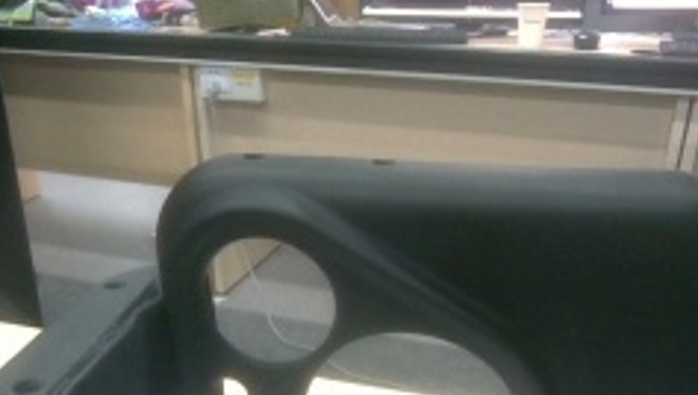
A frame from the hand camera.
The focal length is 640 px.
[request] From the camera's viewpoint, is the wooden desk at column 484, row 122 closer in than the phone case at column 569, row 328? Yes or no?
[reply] no
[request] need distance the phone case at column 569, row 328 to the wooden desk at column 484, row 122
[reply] approx. 4.8 feet
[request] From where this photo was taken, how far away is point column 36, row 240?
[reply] approx. 7.6 feet
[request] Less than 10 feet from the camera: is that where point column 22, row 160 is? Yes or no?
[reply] yes
